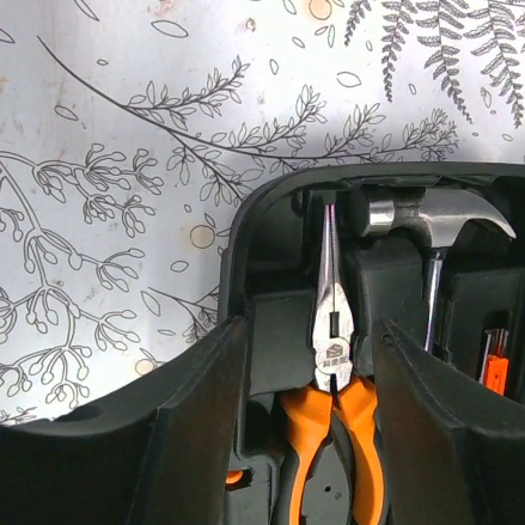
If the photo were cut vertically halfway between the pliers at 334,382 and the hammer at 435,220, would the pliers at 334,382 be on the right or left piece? Left
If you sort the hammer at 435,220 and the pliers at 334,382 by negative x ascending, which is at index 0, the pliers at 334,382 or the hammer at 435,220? The hammer
